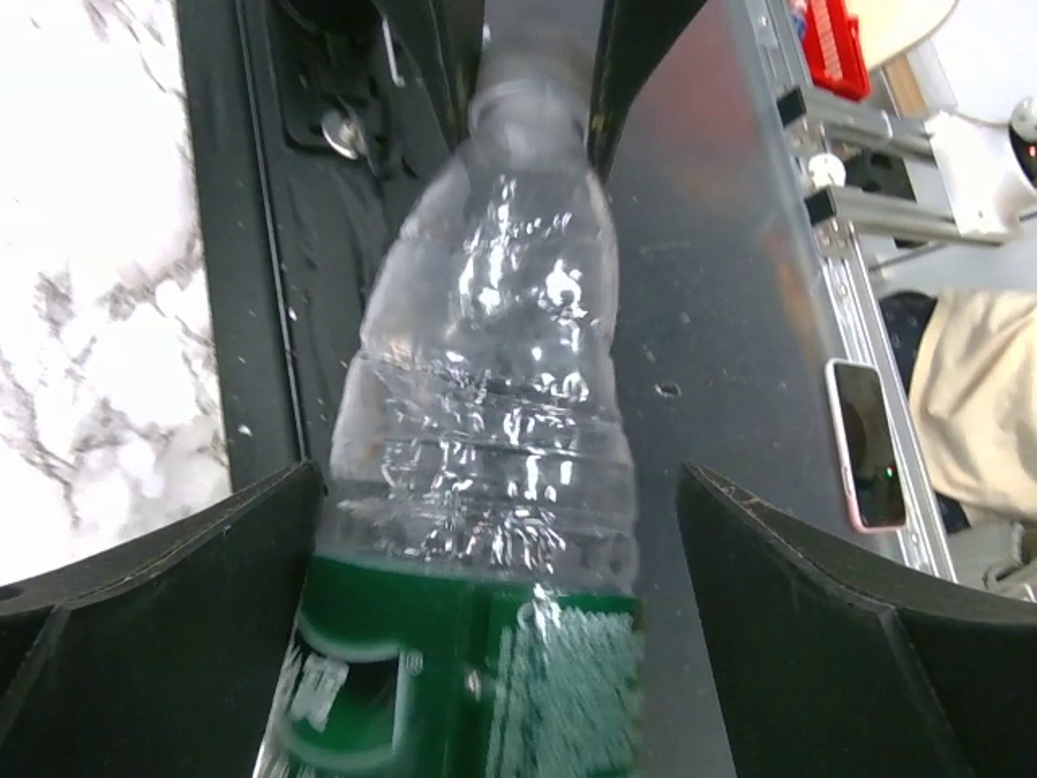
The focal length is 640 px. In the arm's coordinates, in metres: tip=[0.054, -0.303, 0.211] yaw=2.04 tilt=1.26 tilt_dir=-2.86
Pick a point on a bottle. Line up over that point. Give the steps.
Bottle: at (465, 644)
Going straight down, the gripper lands at: (495, 476)
Error right in the image ≈ -0.019 m
Error up in the image ≈ -0.036 m
Image right, in the arm's axes = (cos(yaw), sin(yaw)) = (cos(2.04), sin(2.04)) = (-0.452, 0.892)
Image up, in the arm's axes = (-sin(yaw), cos(yaw)) = (-0.892, -0.452)
Move = error right * image right + error up * image up = -0.019 * (-0.452, 0.892) + (-0.036) * (-0.892, -0.452) = (0.041, -0.001) m
Goal = tip + move = (0.054, -0.303) + (0.041, -0.001) = (0.095, -0.304) m
Distance to move = sqrt(0.041^2 + (-0.001)^2) = 0.041 m
Lined up already (within 0.02 m)? 0.041 >= 0.02, so no
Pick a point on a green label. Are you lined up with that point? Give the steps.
Green label: at (418, 676)
Going straight down, the gripper lands at: (495, 476)
Error right in the image ≈ -0.025 m
Error up in the image ≈ -0.041 m
Image right, in the arm's axes = (cos(yaw), sin(yaw)) = (cos(2.04), sin(2.04)) = (-0.452, 0.892)
Image up, in the arm's axes = (-sin(yaw), cos(yaw)) = (-0.892, -0.452)
Move = error right * image right + error up * image up = -0.025 * (-0.452, 0.892) + (-0.041) * (-0.892, -0.452) = (0.048, -0.004) m
Goal = tip + move = (0.054, -0.303) + (0.048, -0.004) = (0.102, -0.307) m
Distance to move = sqrt(0.048^2 + (-0.004)^2) = 0.048 m
Lined up (within 0.02 m)? 0.048 >= 0.02, so no
